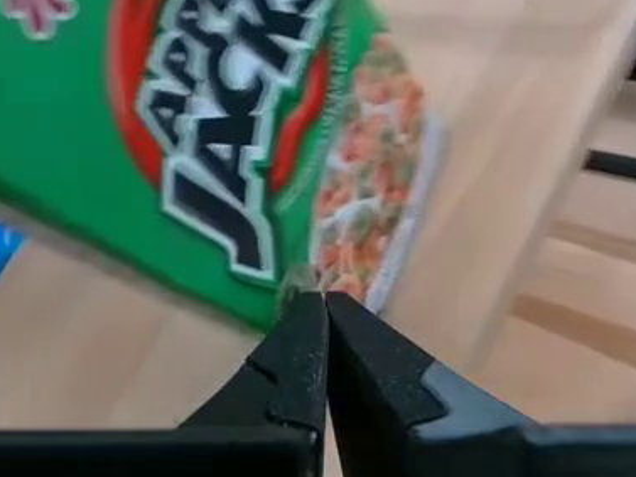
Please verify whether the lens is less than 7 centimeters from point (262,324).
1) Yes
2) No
2) No
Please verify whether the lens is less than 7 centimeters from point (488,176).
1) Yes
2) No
2) No
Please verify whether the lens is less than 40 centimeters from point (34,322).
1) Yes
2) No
1) Yes
